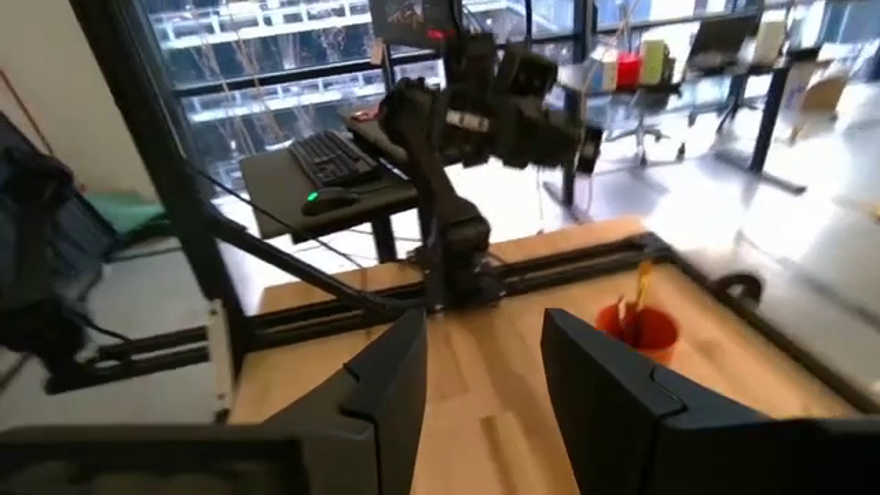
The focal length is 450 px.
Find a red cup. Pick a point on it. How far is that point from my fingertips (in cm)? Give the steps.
Where the fingertips would meet: pixel (492, 322), depth ≈ 10.9 cm
Red cup: pixel (655, 337), depth ≈ 50.3 cm
Ahead = object depth - fingertip depth = 50.3 - 10.9 = 39.4 cm
Right of the fingertips ≈ 22.3 cm
Down from the fingertips ≈ 8.5 cm
Total distance = sqrt(ahead^2 + right^2 + down^2) = sqrt(39.4^2 + 22.3^2 + 8.5^2) = 46.1 cm
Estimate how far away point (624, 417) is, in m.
0.066
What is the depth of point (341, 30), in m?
3.264
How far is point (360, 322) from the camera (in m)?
0.713
